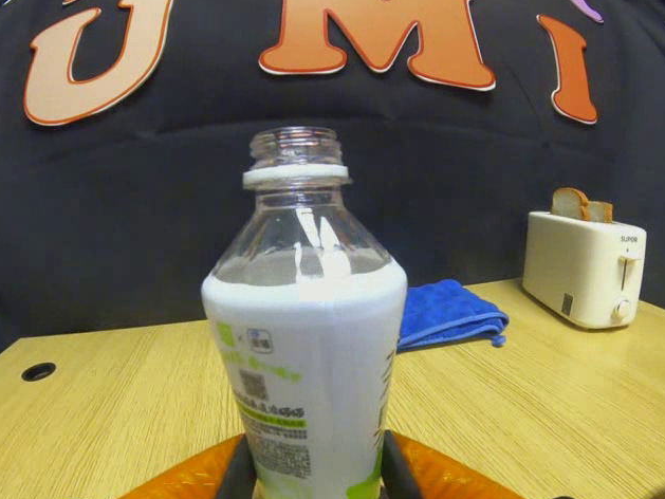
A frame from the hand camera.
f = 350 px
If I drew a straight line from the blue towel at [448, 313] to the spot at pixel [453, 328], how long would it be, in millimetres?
29 mm
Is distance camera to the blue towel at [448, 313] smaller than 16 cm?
No
